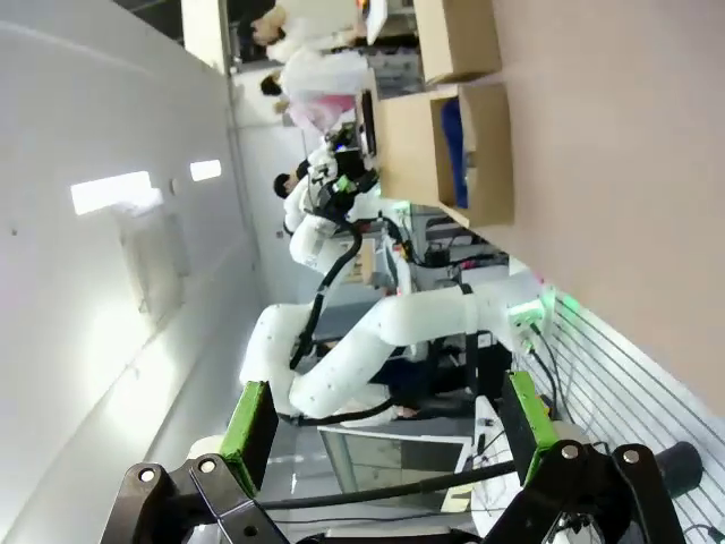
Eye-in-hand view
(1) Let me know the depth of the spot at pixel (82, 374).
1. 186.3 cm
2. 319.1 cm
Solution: 1.
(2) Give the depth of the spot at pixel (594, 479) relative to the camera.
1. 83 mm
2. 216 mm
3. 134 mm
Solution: 1.
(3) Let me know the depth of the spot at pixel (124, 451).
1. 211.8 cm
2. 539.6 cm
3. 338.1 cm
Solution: 1.
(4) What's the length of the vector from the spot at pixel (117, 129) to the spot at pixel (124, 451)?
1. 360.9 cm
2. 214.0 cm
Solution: 2.
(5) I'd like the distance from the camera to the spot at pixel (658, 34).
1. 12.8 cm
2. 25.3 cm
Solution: 2.
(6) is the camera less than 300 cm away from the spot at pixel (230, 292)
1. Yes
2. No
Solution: 2.
